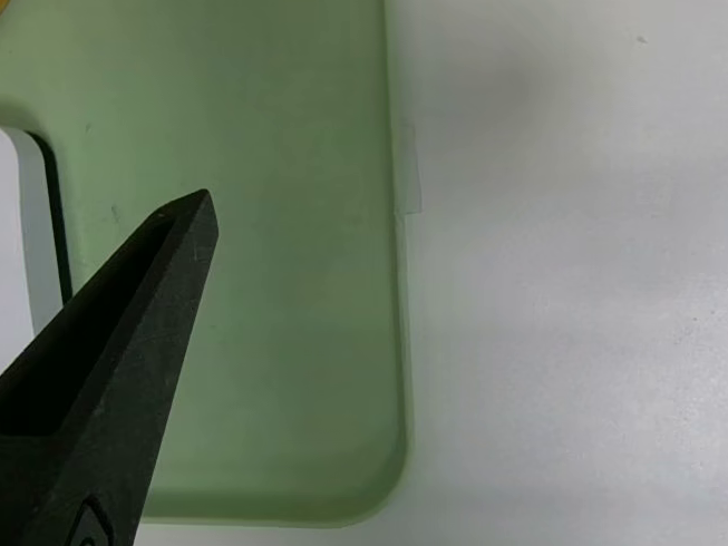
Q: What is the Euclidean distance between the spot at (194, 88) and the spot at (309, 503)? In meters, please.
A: Roughly 0.157 m
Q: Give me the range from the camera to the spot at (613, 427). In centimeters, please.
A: Roughly 25.0 cm
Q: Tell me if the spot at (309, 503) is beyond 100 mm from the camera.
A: Yep
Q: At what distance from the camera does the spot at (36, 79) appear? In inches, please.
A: Roughly 10.6 in
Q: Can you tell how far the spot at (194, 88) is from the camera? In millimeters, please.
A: Roughly 257 mm
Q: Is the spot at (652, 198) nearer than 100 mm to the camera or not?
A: Nope
